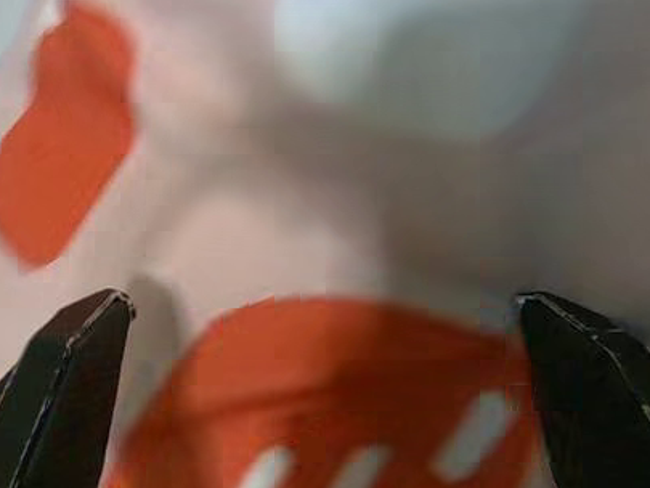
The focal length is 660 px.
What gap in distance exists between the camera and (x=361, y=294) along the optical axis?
0.108 meters

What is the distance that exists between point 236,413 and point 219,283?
0.89 inches

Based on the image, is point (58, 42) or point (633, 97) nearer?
point (633, 97)

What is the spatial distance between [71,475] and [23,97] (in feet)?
0.287

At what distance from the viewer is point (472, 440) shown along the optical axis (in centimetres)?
10.4

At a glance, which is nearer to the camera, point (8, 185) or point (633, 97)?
point (633, 97)

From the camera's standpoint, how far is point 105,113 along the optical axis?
4.94 inches

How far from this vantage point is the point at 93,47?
0.126 metres

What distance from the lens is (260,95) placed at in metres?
0.108

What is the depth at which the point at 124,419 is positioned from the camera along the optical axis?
0.122m

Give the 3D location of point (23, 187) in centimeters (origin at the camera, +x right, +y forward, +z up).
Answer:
(-6.4, 13.3, 1.2)

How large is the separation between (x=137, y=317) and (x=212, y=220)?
0.97 inches

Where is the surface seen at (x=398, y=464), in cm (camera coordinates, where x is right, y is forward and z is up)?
(1.2, 10.6, -3.5)

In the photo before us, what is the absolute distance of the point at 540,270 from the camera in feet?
0.335

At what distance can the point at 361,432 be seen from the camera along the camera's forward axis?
10.8cm

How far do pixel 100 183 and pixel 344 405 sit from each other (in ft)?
0.207

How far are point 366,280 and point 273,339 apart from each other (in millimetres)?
19

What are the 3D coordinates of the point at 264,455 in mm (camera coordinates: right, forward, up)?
(-10, 110, -35)

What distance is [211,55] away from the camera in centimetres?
11.1
